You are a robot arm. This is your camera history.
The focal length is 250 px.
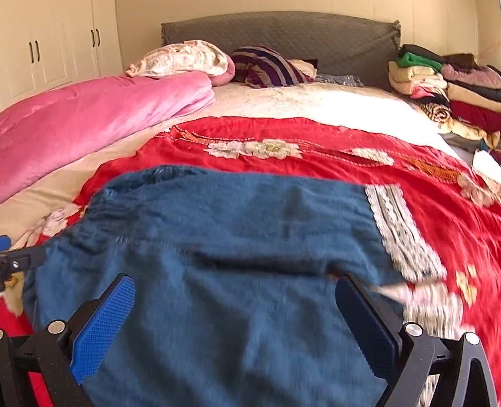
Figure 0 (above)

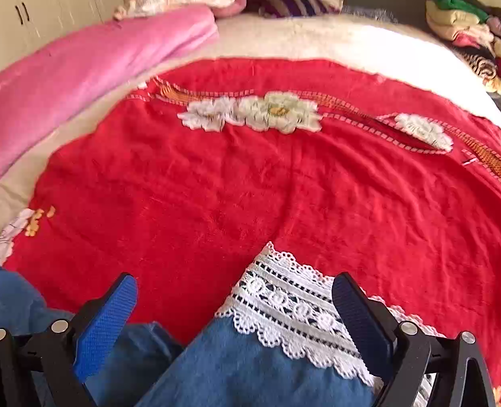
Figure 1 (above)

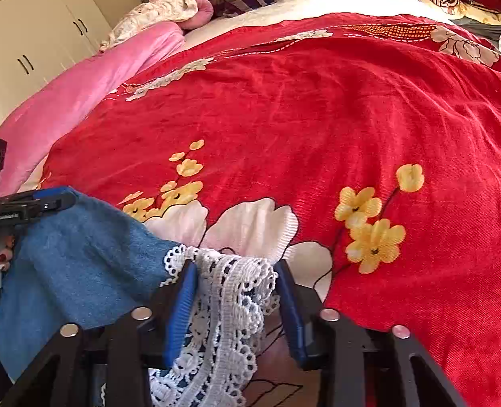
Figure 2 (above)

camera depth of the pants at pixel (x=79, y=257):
14 cm.
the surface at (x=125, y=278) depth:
12 cm.
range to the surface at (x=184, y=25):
109 cm.
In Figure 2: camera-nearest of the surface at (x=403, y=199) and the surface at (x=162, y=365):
The surface at (x=162, y=365).
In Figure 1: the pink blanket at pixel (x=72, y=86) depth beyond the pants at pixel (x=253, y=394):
33 cm.
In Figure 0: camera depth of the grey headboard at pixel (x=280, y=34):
169 cm.
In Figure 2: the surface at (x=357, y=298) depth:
9 cm.
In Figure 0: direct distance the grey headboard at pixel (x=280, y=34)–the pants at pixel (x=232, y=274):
208 cm.
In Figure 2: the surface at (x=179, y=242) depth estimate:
14 cm.
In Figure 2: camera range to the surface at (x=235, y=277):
10 cm.
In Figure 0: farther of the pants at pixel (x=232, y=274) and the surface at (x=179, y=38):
The surface at (x=179, y=38).
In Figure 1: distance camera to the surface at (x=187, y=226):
22 cm.
